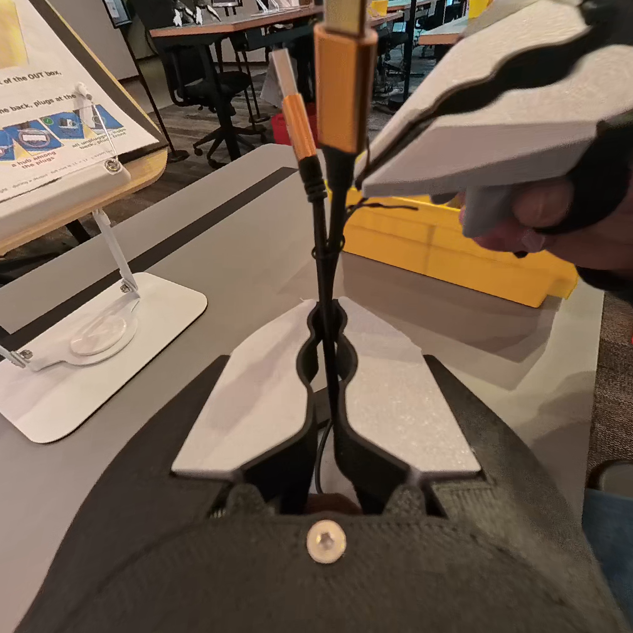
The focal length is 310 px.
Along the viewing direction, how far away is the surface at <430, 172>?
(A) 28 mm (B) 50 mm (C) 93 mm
(C) 93 mm

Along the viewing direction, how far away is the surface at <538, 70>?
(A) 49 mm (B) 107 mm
(B) 107 mm

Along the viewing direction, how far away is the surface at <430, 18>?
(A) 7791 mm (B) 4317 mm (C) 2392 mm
(B) 4317 mm

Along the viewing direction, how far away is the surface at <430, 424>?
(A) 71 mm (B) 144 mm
(A) 71 mm

